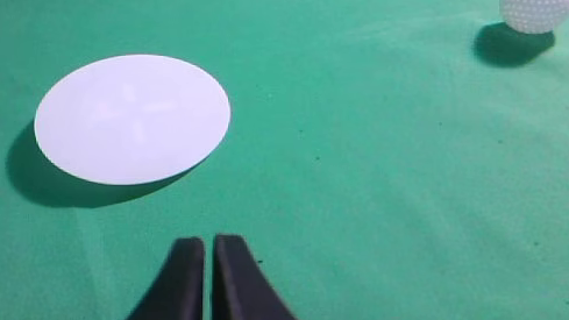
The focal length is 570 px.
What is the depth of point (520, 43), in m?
0.35
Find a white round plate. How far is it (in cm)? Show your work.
Pixel: (133, 119)
Edge pixels: (34, 119), (230, 119)
Apparent span = 230 - 34 = 196 px
Actual span ≈ 11.9 cm
Distance = focal length × actual span / apparent span = 570 × 11.9 / 196 = 34.6 cm
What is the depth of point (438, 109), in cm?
31.6
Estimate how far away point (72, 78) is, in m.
0.37
